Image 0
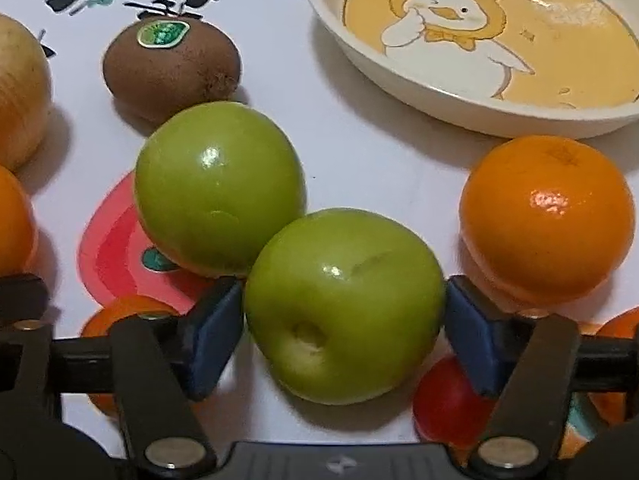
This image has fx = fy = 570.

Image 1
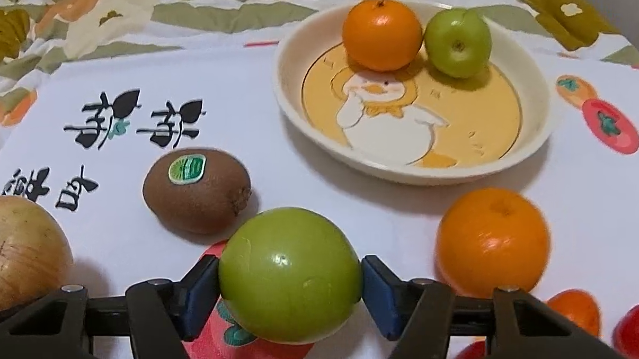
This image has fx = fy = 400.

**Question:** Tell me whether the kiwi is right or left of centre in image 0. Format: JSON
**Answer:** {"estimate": "left"}

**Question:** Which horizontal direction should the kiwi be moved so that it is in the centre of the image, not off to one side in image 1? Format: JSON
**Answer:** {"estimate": "right"}

